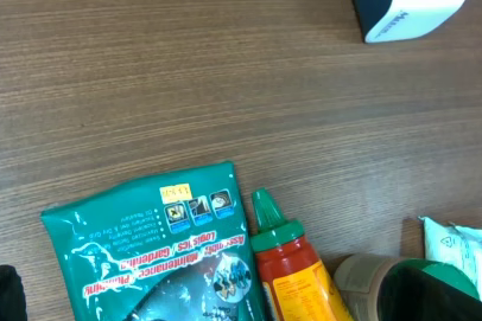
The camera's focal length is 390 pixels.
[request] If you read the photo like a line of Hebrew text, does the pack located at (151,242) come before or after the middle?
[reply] after
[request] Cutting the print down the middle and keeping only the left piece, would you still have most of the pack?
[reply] yes
